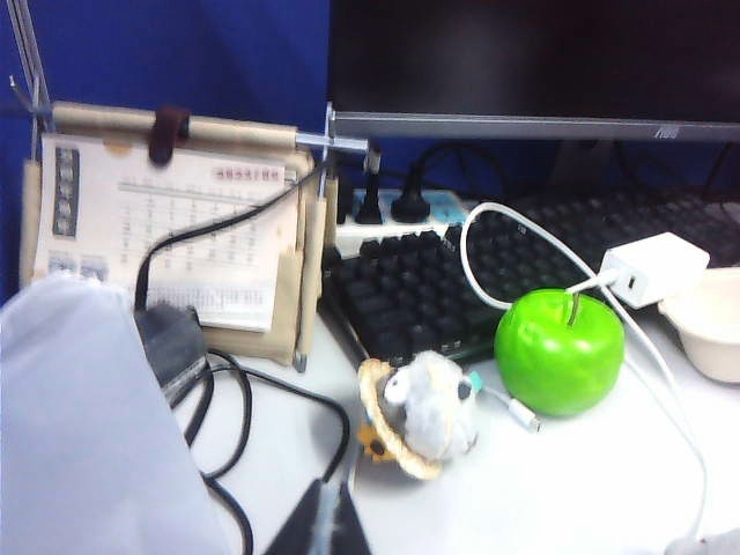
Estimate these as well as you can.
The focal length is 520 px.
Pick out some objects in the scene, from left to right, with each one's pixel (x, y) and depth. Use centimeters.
1. white cloth: [96, 460], 24.0 cm
2. desk calendar: [104, 205], 35.1 cm
3. black plug: [172, 338], 32.2 cm
4. black plug: [346, 190], 48.2 cm
5. black plug: [369, 213], 49.8 cm
6. black keyboard: [399, 298], 39.4 cm
7. black plug: [411, 207], 50.8 cm
8. small plush toy: [420, 413], 27.2 cm
9. white power strip: [446, 208], 54.9 cm
10. white usb cable: [518, 411], 34.8 cm
11. green apple: [560, 354], 32.0 cm
12. computer monitor: [636, 69], 43.8 cm
13. white charger: [641, 273], 40.2 cm
14. beige bowl: [705, 318], 44.6 cm

